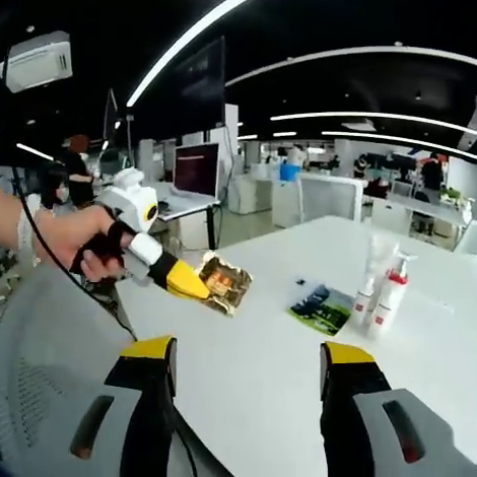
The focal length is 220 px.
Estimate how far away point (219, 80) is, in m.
0.53
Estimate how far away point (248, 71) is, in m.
2.75
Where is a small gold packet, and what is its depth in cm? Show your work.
Location: (227, 283)
Edges: (208, 305), (230, 265)
Size in the image = √((230 − 208)² + (305 − 265)²) = 46 px
Actual size ≈ 5.2 cm
Distance from the camera = focal length × actual size / size in the image = 220 × 5.2 / 46 = 24.9 cm
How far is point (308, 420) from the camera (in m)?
0.20
